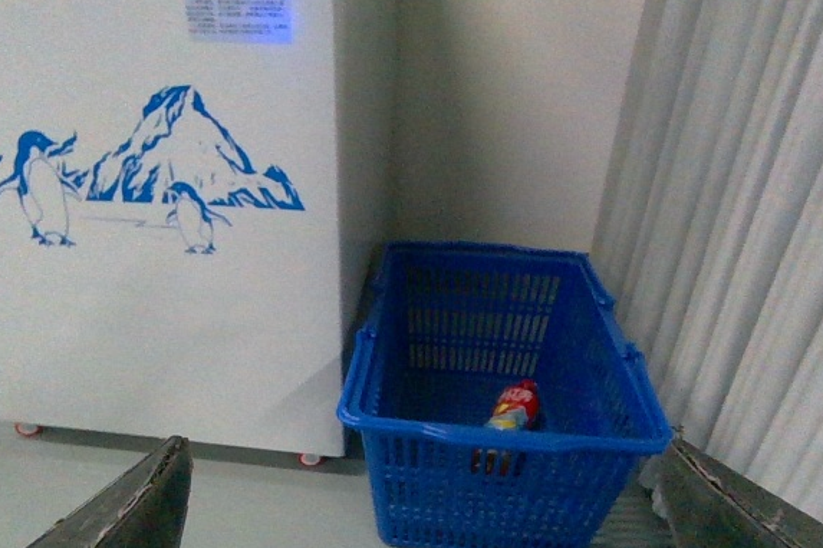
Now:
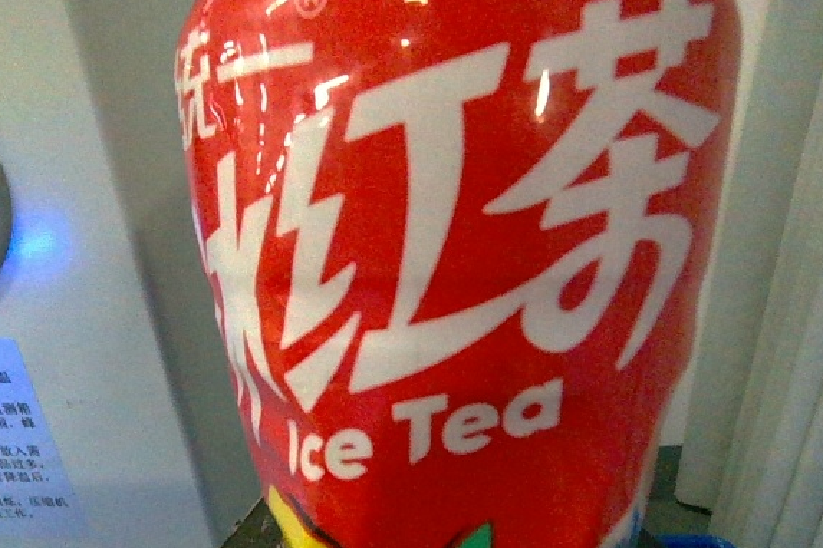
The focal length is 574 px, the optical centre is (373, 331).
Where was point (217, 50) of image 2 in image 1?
out of view
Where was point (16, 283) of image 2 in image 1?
out of view
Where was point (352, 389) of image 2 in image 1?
out of view
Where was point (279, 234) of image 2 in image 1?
out of view
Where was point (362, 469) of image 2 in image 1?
out of view
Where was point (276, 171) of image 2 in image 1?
out of view
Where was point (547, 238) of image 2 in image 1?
out of view
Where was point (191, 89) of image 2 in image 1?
out of view
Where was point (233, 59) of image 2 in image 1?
out of view
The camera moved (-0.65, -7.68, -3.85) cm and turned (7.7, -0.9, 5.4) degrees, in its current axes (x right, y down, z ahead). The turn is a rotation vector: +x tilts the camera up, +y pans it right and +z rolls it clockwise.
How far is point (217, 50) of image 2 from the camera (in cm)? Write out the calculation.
Match in image 1: out of view, so can't triangulate
Depth by eye ≈ 6.5 cm
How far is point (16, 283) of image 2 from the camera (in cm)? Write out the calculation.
Match in image 1: out of view, so can't triangulate
Depth by eye ≈ 14.1 cm
